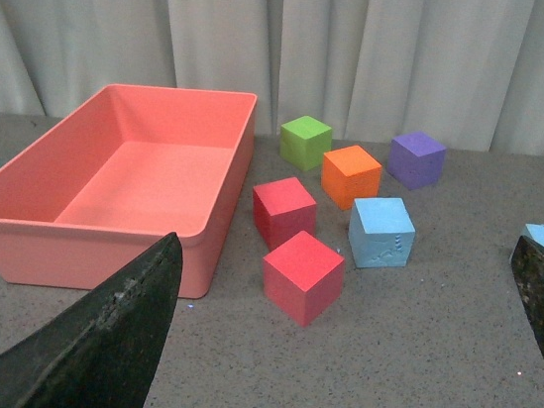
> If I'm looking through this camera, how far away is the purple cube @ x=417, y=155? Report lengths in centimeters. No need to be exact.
~57 cm
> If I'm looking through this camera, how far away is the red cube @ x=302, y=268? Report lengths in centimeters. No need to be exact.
~38 cm
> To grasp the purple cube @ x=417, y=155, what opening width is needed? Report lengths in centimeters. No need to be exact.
~8 cm
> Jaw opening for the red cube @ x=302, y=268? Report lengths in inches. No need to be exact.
~3 in
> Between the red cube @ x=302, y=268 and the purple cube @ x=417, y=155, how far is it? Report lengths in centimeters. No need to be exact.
~27 cm
